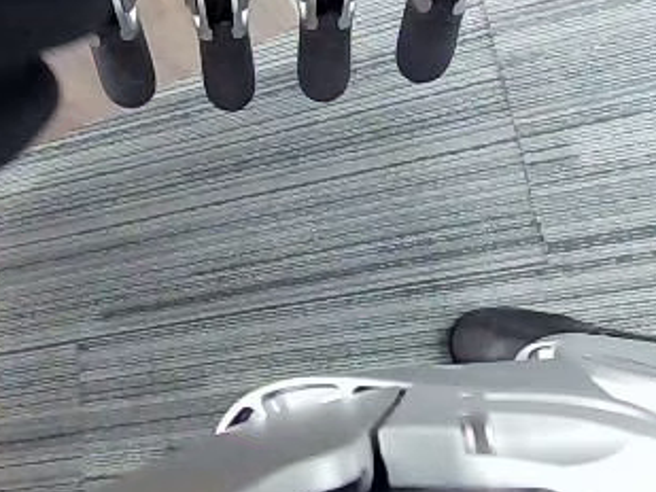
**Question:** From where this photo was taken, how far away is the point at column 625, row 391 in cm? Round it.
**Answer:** 16 centimetres

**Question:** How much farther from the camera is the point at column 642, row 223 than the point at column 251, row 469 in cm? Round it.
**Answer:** 47 centimetres

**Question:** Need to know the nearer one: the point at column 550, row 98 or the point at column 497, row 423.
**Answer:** The point at column 497, row 423

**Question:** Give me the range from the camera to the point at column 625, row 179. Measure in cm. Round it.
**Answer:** 56 centimetres

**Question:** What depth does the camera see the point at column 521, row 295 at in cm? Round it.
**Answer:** 57 centimetres

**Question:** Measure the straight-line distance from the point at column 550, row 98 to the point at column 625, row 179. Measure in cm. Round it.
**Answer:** 9 centimetres

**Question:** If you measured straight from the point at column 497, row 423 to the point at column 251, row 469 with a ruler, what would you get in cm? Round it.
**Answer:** 4 centimetres

